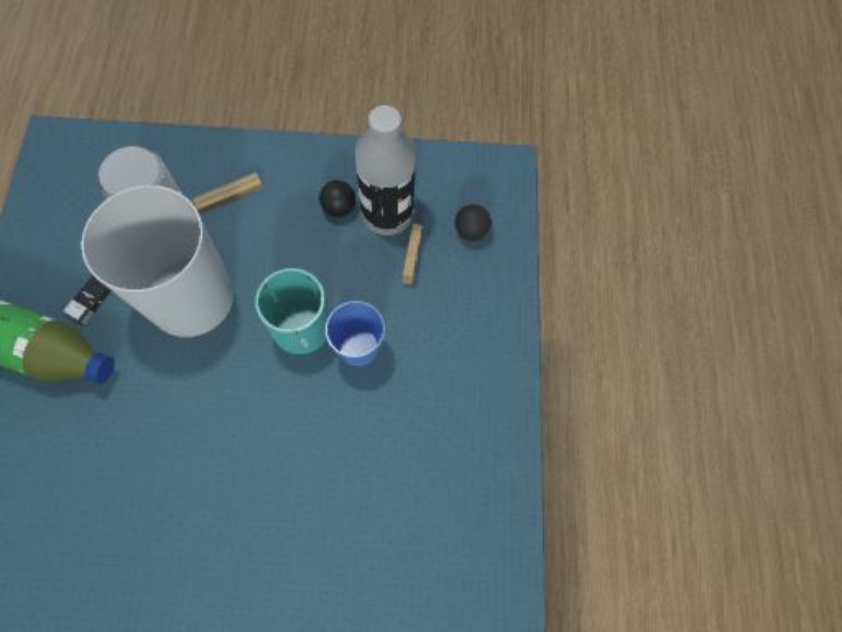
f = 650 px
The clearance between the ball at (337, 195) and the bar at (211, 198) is 7.5 cm.
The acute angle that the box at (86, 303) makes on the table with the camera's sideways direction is 61 degrees.
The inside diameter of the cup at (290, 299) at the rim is 6.3 cm.
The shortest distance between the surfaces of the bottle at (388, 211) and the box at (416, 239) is 1.0 cm.
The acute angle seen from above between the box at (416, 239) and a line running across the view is 80 degrees.
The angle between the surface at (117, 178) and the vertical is 90 degrees.
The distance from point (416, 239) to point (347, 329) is 13.0 cm.
